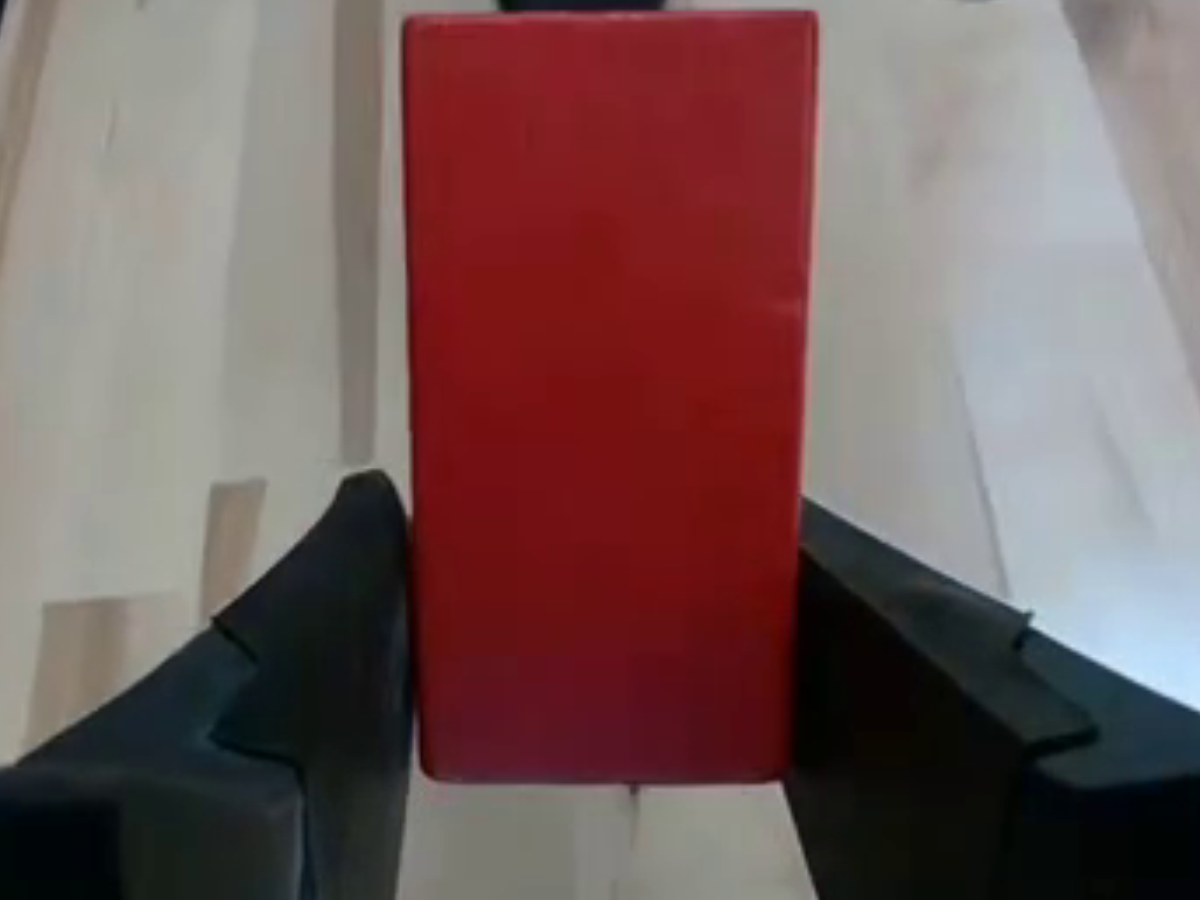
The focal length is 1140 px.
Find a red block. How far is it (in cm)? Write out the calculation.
Location: (606, 386)
Edges: (610, 15), (610, 782)
Size in pixels = 782 − 15 = 767 px
Real size ≈ 5.8 cm
Distance from the camera = focal length × real size / size in pixels = 1140 × 5.8 / 767 = 8.6 cm
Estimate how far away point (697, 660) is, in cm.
8.7
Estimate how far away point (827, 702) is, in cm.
8.1
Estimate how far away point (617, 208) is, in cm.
8.0
